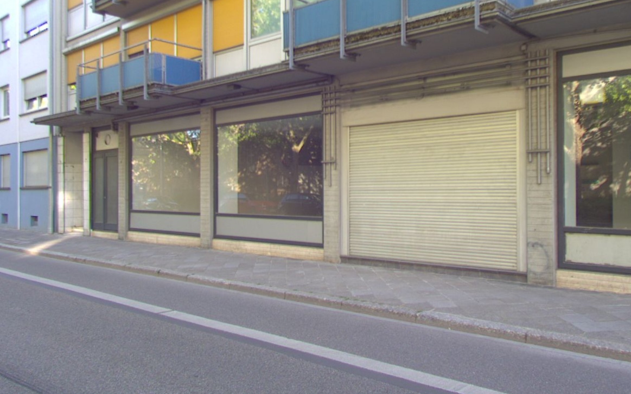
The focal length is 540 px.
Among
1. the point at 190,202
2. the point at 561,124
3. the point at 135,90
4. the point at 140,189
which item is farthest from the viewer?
the point at 190,202

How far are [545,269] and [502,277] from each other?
0.71 m

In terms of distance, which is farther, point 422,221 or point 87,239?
point 87,239

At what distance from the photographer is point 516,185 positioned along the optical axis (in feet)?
27.1

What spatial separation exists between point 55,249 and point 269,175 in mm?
7882

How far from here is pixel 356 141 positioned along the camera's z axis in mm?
10248

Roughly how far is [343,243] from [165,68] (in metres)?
5.83

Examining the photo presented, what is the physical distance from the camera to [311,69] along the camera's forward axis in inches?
385

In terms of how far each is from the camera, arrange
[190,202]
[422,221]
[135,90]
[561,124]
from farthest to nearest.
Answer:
[190,202], [135,90], [422,221], [561,124]

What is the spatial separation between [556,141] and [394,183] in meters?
2.89

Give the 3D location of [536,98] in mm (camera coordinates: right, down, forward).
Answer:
(3254, -1408, 7939)

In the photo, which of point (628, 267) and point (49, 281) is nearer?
point (628, 267)

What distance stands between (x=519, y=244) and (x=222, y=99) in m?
7.38

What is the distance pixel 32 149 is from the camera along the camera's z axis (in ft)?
66.5

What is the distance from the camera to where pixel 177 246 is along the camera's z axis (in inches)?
556

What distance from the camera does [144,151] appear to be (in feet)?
53.1

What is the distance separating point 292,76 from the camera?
10442 millimetres

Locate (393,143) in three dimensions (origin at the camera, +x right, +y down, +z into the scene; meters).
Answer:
(1.40, -0.94, 9.70)

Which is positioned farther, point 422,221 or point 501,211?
point 422,221

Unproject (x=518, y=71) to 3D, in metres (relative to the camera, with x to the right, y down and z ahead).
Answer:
(3.09, -1.86, 8.20)

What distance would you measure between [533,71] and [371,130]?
120 inches

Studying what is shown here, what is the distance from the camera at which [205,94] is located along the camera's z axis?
12.3 m

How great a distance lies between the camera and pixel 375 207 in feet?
32.7
